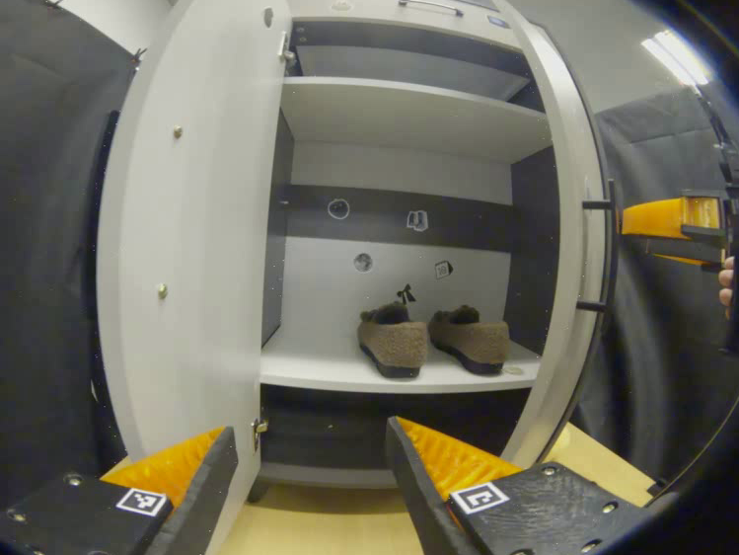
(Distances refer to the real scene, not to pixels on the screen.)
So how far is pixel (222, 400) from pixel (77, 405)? 0.872 m.
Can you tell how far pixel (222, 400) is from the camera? 0.251 m.
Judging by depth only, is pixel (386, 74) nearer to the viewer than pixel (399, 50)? No.
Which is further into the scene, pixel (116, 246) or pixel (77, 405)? Pixel (77, 405).
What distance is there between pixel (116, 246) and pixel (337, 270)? 0.540 m.
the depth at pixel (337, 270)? 0.644 m.
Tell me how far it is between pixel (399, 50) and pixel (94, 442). 1.466 m.
